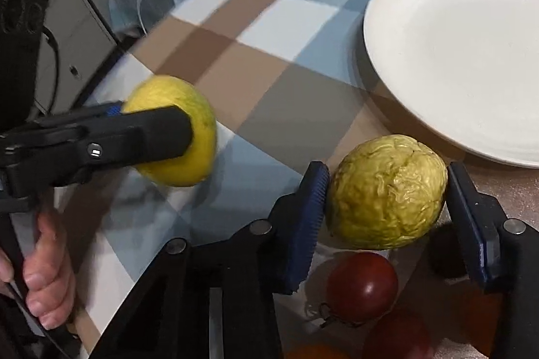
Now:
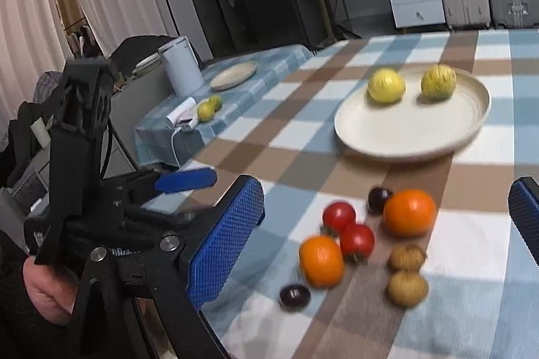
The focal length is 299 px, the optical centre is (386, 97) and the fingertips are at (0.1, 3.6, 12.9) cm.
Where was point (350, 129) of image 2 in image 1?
[391, 45]
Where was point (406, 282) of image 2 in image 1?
out of view
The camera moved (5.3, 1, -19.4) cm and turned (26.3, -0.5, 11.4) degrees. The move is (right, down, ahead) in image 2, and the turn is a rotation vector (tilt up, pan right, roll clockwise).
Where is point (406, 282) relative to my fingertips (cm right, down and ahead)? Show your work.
In image 1: out of view, so can't triangulate
Depth by eye ≈ 17.7 cm
Right of the camera ≈ 1.4 cm
Down from the camera ≈ 12.8 cm
From the fingertips = (right, down, depth) - fingertips = (1.4, 12.8, 17.7) - (0.1, 3.6, 12.9) = (1.3, 9.2, 4.8) cm
If I closed now, would that point be between the fingertips? no
